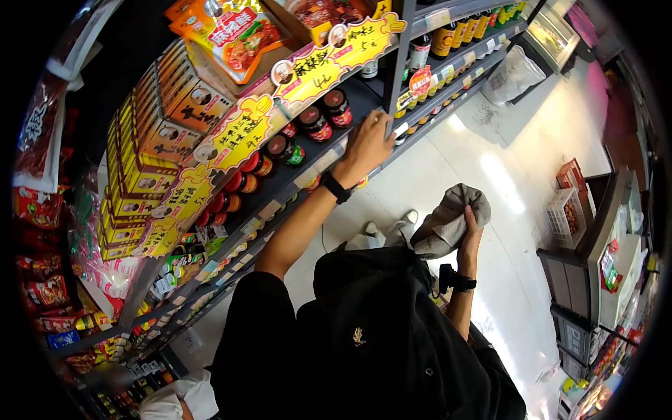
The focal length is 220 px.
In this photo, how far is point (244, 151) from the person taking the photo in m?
0.299

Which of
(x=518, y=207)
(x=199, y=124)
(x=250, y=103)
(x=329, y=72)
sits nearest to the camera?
(x=199, y=124)

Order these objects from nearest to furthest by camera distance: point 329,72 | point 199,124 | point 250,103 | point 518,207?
point 199,124, point 250,103, point 329,72, point 518,207

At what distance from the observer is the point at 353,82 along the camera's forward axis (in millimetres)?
599

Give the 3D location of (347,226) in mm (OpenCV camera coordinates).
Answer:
(52, 108, 1463)

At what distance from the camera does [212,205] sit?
1.652 ft

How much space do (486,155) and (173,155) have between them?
182.6 cm

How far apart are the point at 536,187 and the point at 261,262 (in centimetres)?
199.7

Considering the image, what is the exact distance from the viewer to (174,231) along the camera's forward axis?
1.038 feet

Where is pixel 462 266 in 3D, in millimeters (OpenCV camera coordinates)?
(279, 129, 422)

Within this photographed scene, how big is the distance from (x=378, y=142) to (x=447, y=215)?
0.245 meters

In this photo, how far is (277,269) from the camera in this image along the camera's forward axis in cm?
36.3

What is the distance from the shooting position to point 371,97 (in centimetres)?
60.1

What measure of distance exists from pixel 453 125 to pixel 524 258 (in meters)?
1.287

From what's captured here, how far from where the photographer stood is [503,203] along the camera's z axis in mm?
1339

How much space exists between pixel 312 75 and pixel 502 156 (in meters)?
1.723

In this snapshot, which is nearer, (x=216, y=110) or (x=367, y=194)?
(x=216, y=110)

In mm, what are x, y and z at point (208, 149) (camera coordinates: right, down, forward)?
(-183, -84, 251)

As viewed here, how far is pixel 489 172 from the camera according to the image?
4.447ft

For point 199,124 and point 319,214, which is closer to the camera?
point 199,124

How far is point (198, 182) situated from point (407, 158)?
1.348 meters

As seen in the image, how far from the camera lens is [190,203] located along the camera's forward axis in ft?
0.991

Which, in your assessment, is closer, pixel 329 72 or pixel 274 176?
pixel 329 72
